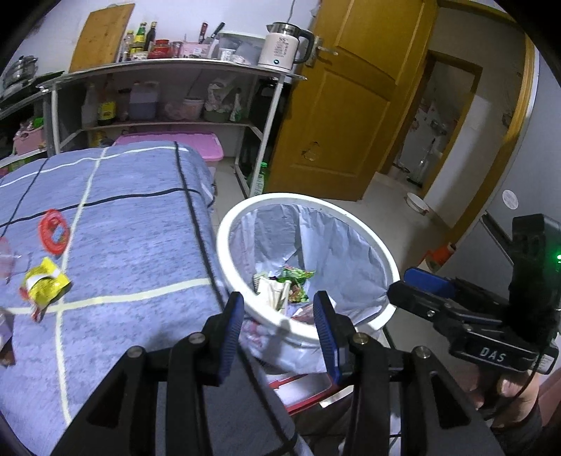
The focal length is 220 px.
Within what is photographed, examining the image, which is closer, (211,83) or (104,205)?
(104,205)

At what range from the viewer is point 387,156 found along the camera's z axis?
7.702 ft

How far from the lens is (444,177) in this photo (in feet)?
5.841

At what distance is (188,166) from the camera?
334 mm

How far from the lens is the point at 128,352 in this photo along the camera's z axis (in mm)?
61

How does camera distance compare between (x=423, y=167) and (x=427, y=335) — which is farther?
(x=423, y=167)

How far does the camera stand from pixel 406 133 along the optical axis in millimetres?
2168

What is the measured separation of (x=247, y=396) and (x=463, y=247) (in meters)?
0.725

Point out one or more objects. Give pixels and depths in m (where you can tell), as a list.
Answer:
- red ring (53, 236)
- orange door (344, 116): 1.046 m
- metal shelf (175, 70): 0.805 m
- blue-clothed table (133, 253): 0.179 m
- white bin (351, 218): 0.339 m
- yellow wrapper (44, 282)

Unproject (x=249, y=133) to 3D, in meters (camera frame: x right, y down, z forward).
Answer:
(-0.164, -0.628, 1.146)

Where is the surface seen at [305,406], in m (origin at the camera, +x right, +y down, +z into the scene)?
(0.053, 0.308, 0.313)

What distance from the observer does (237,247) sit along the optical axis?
292 mm

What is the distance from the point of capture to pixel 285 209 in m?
0.347

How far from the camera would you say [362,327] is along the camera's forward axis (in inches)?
7.47

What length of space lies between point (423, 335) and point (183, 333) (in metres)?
1.099

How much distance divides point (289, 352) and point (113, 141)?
4.239 feet

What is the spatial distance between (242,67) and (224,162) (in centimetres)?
76.2

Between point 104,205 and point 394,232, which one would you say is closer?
point 104,205
